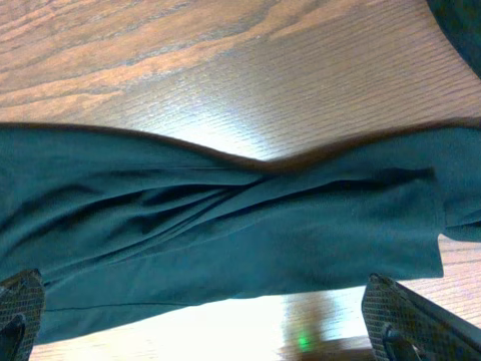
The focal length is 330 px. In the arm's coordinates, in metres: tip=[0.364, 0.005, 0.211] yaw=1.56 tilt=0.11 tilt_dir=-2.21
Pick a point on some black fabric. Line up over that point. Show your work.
Black fabric: at (156, 231)
Where the gripper would land: (226, 131)
Offset right in the image ~ -0.066 m
Offset up in the image ~ -0.099 m
Image right, in the arm's axes = (cos(yaw), sin(yaw)) = (cos(1.56), sin(1.56)) = (0.011, 1.000)
Image up, in the arm's axes = (-sin(yaw), cos(yaw)) = (-1.000, 0.011)
Move = offset right * image right + offset up * image up = -0.066 * (0.011, 1.000) + (-0.099) * (-1.000, 0.011) = (0.098, -0.067) m
New position = tip + move = (0.364, 0.005) + (0.098, -0.067) = (0.462, -0.062) m
Distance to move = sqrt(0.098**2 + (-0.067)**2) = 0.119 m
Lined up already (within 0.02 m)? 0.119 >= 0.02, so no
